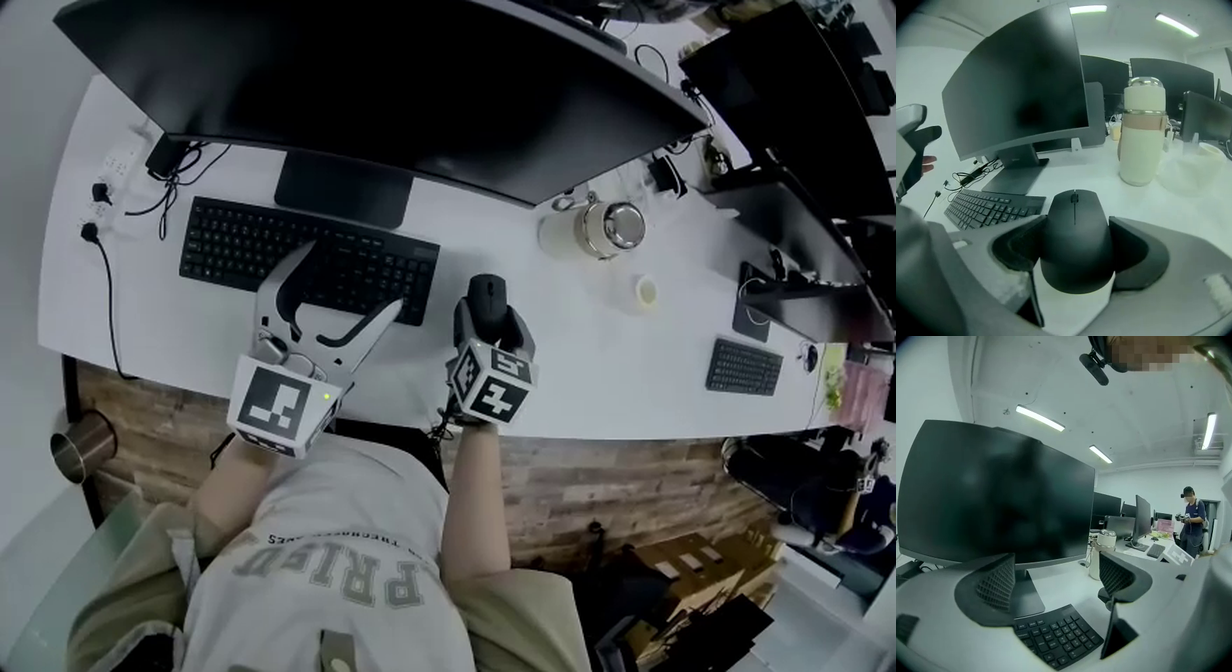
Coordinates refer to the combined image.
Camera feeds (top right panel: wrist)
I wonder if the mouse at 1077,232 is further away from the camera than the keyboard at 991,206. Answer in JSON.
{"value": false}
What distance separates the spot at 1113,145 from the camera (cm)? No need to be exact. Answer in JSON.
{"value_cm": 39}
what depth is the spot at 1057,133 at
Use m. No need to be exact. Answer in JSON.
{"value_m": 0.20}
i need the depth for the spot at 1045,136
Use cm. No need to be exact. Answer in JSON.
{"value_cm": 21}
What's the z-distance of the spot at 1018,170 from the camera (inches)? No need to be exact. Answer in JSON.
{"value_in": 14}
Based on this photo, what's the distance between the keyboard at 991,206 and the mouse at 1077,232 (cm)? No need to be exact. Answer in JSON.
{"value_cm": 23}
